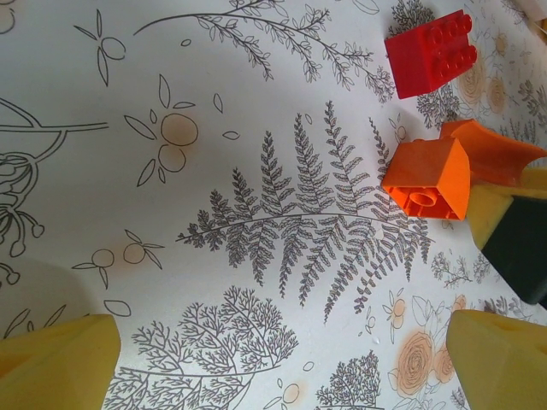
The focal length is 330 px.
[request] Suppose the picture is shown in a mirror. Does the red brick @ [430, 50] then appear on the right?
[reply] no
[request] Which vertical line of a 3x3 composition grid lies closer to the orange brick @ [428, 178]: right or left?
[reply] right
